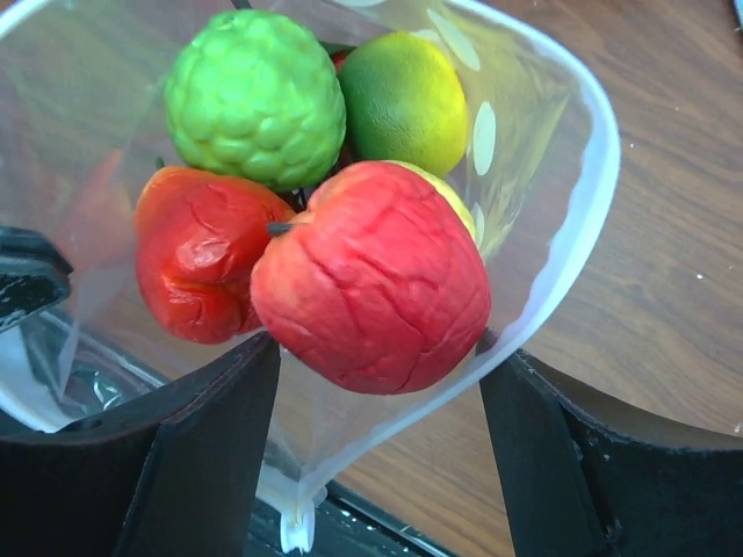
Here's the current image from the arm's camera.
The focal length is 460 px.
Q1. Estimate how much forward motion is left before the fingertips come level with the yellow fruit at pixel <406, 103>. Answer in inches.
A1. 4.0

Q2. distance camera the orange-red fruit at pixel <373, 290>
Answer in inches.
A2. 4.2

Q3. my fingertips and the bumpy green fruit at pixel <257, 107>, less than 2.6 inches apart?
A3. no

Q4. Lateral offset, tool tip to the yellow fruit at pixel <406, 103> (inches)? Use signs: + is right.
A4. 0.5

